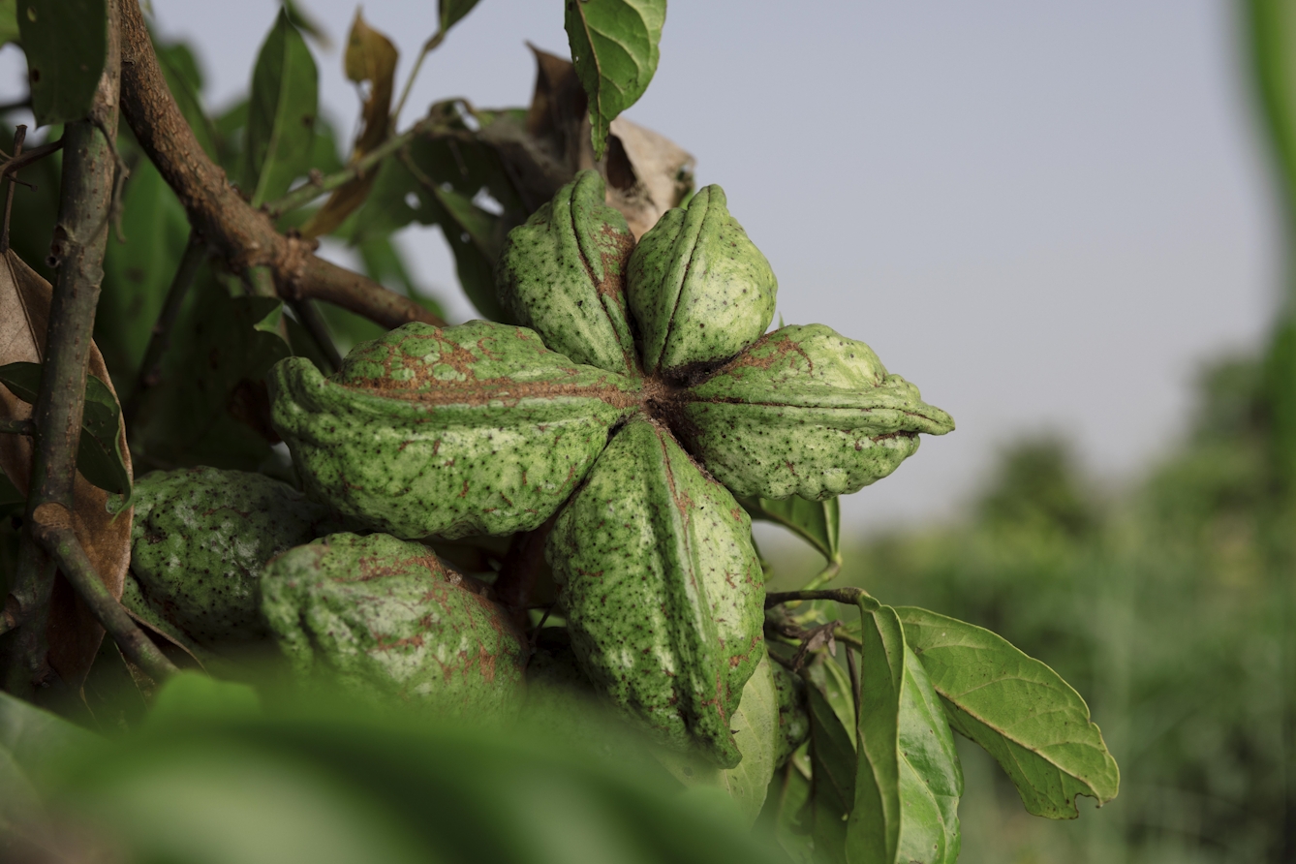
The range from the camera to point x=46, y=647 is 27.2 centimetres.
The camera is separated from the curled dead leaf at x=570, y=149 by 37.5 centimetres.
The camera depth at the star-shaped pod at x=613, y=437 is 29.1 centimetres.
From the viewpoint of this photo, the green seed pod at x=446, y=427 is 26.9 centimetres away.
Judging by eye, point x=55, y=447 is 26.5 centimetres from the camera.
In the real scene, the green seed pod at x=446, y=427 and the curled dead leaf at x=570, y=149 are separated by 13.9 centimetres, point to point.
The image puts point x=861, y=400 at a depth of 28.5 centimetres.
